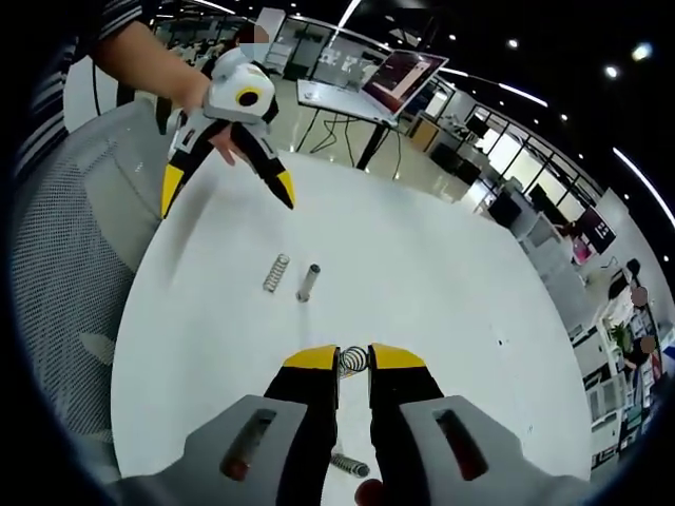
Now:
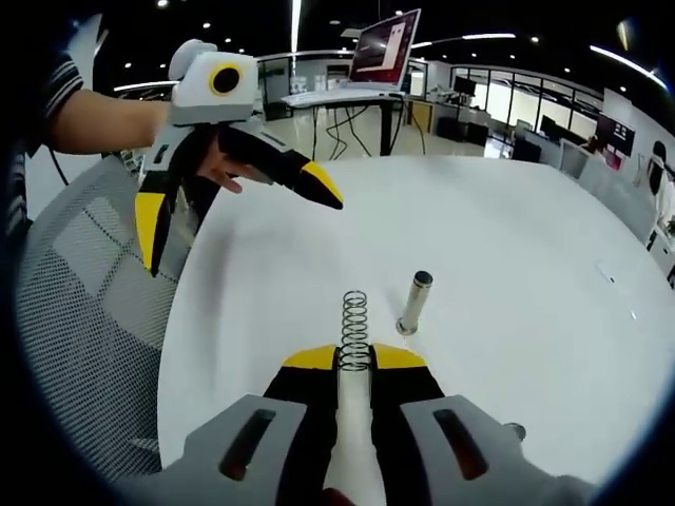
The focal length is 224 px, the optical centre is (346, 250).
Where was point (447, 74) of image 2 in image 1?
[469, 108]
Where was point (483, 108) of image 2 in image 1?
[486, 152]
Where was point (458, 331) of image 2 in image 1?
[334, 313]
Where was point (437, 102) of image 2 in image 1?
[445, 129]
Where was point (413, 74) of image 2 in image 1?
[438, 94]
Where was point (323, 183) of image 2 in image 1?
[286, 190]
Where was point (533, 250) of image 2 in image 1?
[430, 288]
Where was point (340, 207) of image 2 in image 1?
[291, 208]
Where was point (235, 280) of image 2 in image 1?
[206, 228]
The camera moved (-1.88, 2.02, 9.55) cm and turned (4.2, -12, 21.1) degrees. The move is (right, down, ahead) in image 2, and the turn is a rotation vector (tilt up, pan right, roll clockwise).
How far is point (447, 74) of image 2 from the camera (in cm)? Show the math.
In image 1: (469, 108)
Lens distortion: too large to triangulate
Depth ≈ 379.8 cm
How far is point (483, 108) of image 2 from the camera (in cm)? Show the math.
In image 1: (486, 152)
Lens distortion: too large to triangulate
Depth ≈ 377.6 cm
